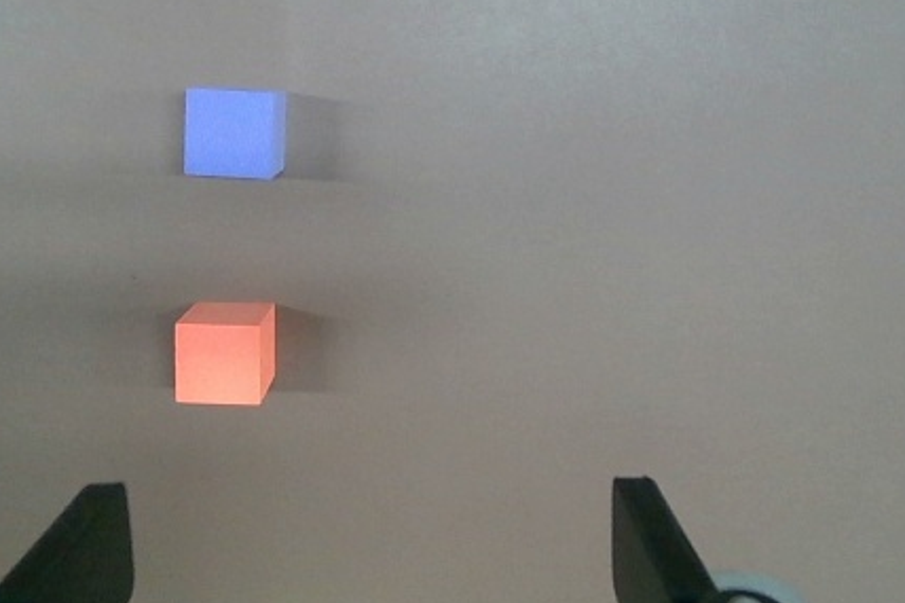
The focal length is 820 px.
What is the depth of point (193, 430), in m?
0.664
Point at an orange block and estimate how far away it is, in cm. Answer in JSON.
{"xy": [225, 339], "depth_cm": 58.6}
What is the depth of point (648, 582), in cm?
12.7
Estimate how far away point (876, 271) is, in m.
0.637
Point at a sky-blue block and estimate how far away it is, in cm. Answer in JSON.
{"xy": [235, 128], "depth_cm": 56.5}
